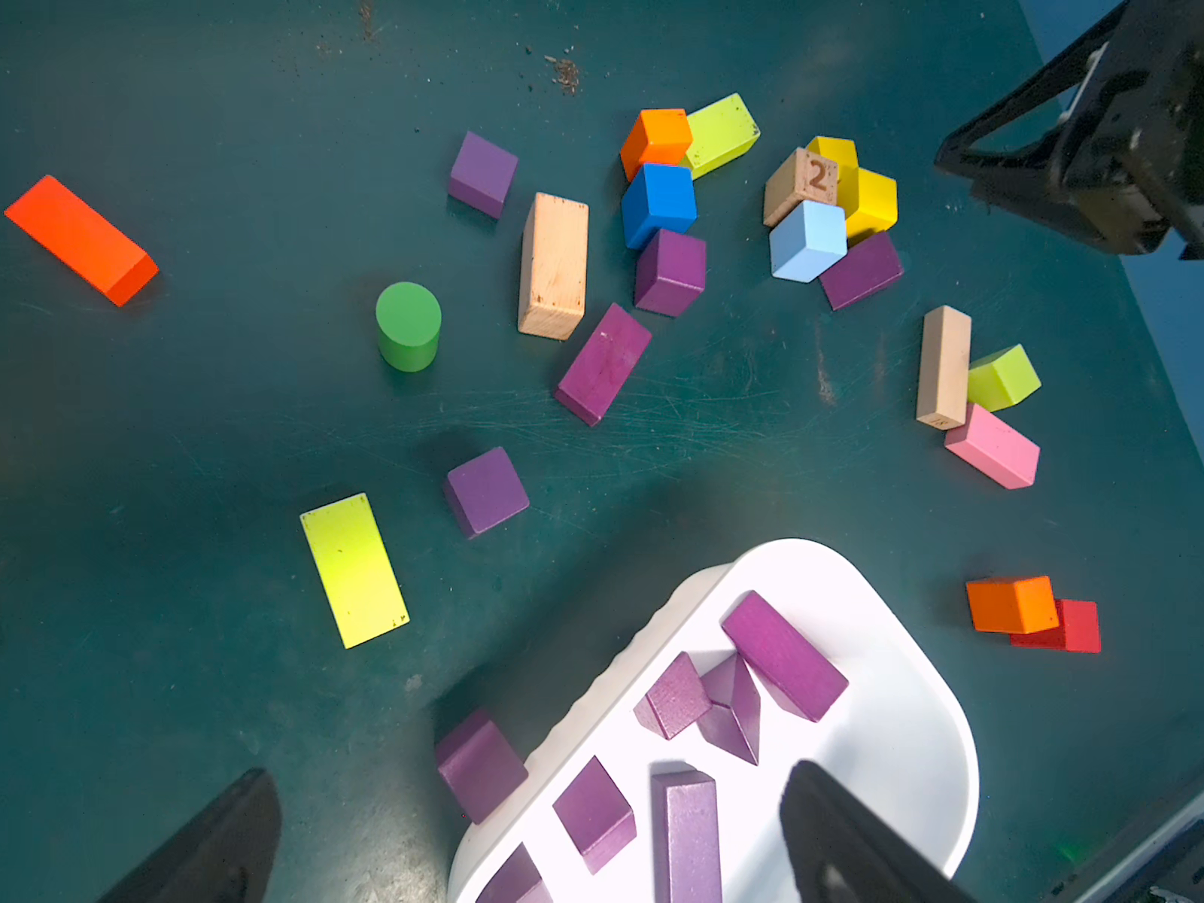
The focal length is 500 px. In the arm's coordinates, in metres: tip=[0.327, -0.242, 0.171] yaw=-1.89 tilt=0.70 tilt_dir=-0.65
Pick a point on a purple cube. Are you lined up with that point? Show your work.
Purple cube: at (480, 762)
Going straight down, the gripper lands at: (443, 662)
Error right in the image ≈ 0.014 m
Error up in the image ≈ -0.035 m
Image right, in the arm's axes = (cos(yaw), sin(yaw)) = (cos(-1.89), sin(-1.89)) = (-0.314, -0.949)
Image up, in the arm's axes = (-sin(yaw), cos(yaw)) = (0.949, -0.314)
Move = error right × image right + error up × image up = 0.014 × (-0.314, -0.949) + (-0.035) × (0.949, -0.314) = (-0.038, -0.002) m
New position = tip + move = (0.327, -0.242) + (-0.038, -0.002) = (0.289, -0.244) m
Distance to move = √((-0.038)² + (-0.002)²) = 0.038 m
Lined up (within 0.02 m)? 0.038 ≥ 0.02, so no
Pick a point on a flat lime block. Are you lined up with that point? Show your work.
Flat lime block: at (354, 570)
Going straight down, the gripper lands at: (443, 662)
Error right in the image ≈ -0.042 m
Error up in the image ≈ 0.040 m
Image right, in the arm's axes = (cos(yaw), sin(yaw)) = (cos(-1.89), sin(-1.89)) = (-0.314, -0.949)
Image up, in the arm's axes = (-sin(yaw), cos(yaw)) = (0.949, -0.314)
Move = error right × image right + error up × image up = -0.042 × (-0.314, -0.949) + 0.040 × (0.949, -0.314) = (0.051, 0.027) m
New position = tip + move = (0.327, -0.242) + (0.051, 0.027) = (0.378, -0.215) m
Distance to move = √(0.051² + 0.027²) = 0.058 m
Lined up (within 0.02 m)? 0.058 ≥ 0.02, so no
